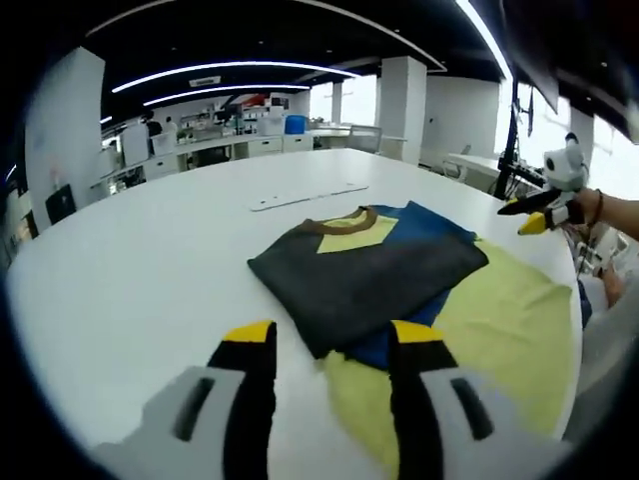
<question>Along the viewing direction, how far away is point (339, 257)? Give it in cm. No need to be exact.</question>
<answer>26 cm</answer>
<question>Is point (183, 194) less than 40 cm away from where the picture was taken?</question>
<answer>no</answer>
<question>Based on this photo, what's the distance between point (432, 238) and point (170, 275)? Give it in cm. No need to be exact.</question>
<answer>39 cm</answer>
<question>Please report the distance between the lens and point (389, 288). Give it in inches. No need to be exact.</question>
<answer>8 in</answer>
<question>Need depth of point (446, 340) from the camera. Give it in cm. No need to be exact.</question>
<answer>16 cm</answer>
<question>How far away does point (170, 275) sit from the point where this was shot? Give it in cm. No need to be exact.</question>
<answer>22 cm</answer>
